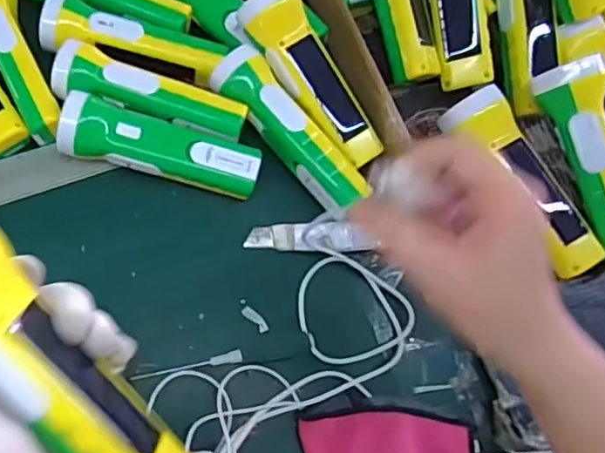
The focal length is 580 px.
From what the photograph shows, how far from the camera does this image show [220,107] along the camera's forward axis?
0.485m

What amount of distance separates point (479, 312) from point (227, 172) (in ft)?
0.757

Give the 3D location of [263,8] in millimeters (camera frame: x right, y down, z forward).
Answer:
(-36, -183, 502)

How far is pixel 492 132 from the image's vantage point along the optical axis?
20.49 inches

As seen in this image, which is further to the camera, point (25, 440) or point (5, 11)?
point (5, 11)

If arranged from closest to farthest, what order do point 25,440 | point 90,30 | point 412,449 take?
point 25,440
point 412,449
point 90,30

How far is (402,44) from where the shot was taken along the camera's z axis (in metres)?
0.537

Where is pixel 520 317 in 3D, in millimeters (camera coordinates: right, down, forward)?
(107, 47, 320)

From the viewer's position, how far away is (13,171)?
458 mm

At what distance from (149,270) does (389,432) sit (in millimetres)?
223

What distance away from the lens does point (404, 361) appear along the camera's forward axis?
0.491 m

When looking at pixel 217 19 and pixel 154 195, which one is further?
pixel 217 19

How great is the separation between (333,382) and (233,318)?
9.4 cm

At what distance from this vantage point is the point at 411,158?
317mm

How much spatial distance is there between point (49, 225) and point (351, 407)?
281mm

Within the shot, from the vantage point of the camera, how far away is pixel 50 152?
0.476 meters

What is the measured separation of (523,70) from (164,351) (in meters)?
0.392

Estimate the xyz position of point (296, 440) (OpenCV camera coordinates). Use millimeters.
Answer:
(-6, 165, 447)

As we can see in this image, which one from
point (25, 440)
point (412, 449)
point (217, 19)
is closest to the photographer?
point (25, 440)

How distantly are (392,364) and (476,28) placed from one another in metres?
0.300

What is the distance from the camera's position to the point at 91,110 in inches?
17.87

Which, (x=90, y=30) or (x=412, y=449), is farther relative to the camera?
(x=90, y=30)

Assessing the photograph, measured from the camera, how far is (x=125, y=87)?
1.555ft
